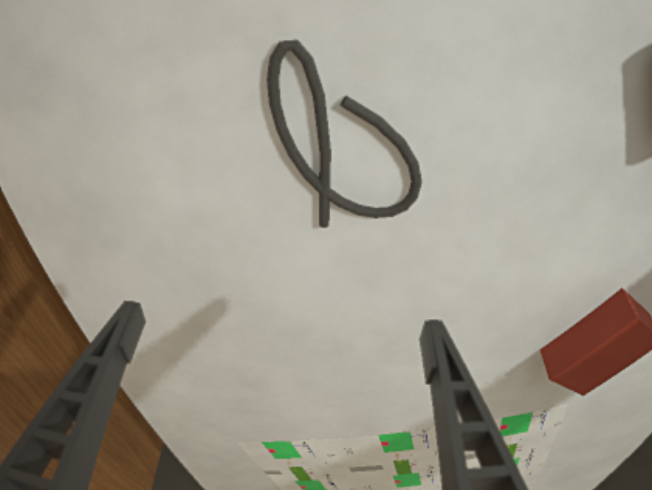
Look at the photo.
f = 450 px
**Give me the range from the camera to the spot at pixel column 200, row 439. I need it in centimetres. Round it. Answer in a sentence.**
The spot at pixel column 200, row 439 lies at roughly 39 cm from the camera.

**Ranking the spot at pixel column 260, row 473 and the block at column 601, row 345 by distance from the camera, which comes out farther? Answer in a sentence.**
Comparing the block at column 601, row 345 and the spot at pixel column 260, row 473, the more distant object is the spot at pixel column 260, row 473.

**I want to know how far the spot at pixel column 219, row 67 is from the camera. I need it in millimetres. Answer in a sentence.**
Along the camera's viewing axis, the spot at pixel column 219, row 67 is 169 mm out.

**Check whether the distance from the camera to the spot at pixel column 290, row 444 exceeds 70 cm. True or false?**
False

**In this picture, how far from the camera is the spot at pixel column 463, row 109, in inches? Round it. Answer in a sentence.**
The spot at pixel column 463, row 109 appears at a camera distance of 7 in.

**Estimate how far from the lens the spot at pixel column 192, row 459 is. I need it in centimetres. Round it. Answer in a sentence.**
The estimated depth of the spot at pixel column 192, row 459 from the camera is 43 cm.

